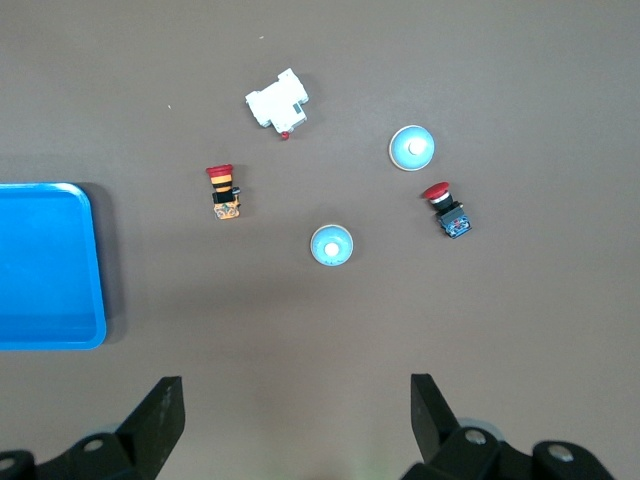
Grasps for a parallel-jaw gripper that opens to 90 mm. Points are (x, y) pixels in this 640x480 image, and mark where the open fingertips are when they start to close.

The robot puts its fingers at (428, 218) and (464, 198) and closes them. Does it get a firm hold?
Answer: Yes

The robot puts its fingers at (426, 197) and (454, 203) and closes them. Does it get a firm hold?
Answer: No

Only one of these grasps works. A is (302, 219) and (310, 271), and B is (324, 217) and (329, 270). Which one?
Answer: B

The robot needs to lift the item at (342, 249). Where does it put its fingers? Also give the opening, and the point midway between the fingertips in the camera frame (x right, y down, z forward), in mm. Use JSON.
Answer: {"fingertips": [[304, 242], [358, 245]], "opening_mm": 80, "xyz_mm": [14, 3, 587]}

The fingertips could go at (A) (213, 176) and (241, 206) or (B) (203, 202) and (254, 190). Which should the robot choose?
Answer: B

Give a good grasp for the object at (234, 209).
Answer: [[208, 194], [246, 188]]

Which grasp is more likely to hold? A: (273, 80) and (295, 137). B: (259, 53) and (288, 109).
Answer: A

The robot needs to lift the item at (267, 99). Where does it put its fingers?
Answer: [[262, 130], [308, 86]]

